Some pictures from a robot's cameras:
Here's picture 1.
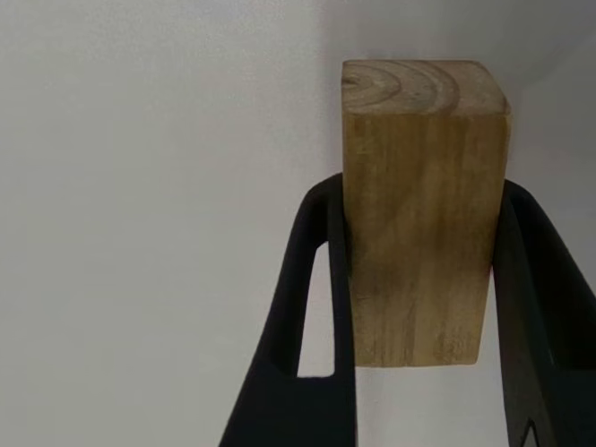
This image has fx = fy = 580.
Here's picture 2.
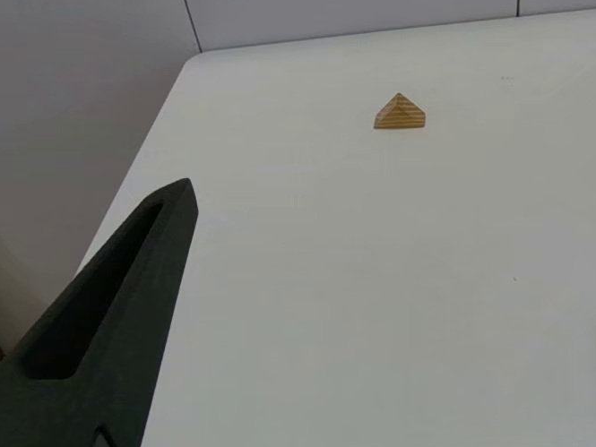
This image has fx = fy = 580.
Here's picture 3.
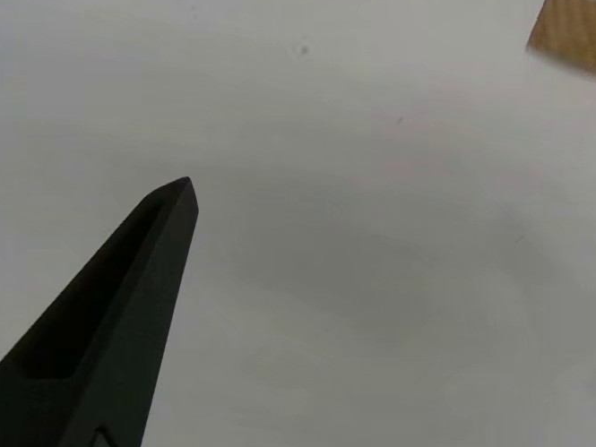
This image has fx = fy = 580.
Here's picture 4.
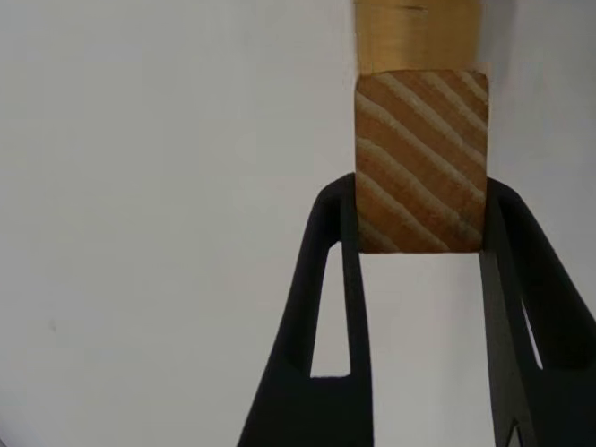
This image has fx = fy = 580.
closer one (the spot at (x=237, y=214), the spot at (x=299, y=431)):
The spot at (x=299, y=431)
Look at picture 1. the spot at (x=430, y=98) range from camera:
10.1cm
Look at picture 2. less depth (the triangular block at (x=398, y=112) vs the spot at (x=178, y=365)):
The spot at (x=178, y=365)
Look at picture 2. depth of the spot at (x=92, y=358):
8.2cm
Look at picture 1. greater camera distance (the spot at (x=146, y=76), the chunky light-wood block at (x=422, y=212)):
The spot at (x=146, y=76)
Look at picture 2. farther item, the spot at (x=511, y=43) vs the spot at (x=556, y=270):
The spot at (x=511, y=43)
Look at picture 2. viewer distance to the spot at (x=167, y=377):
37.4cm
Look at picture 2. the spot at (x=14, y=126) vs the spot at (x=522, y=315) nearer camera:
The spot at (x=522, y=315)
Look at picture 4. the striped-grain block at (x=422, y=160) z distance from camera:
10.6cm
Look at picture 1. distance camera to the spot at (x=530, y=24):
11.7cm
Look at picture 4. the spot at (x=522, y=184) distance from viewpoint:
19.8cm
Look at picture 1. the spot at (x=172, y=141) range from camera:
15.8cm
